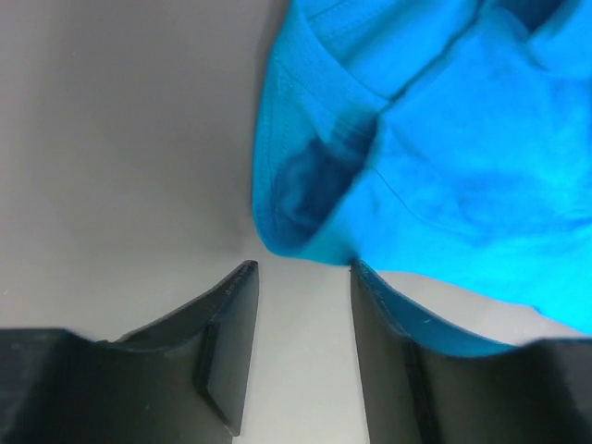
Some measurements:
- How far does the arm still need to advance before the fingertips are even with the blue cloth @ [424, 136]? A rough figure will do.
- Still 40 millimeters.
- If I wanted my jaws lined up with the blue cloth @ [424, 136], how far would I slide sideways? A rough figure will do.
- Looks like 49 millimeters right.
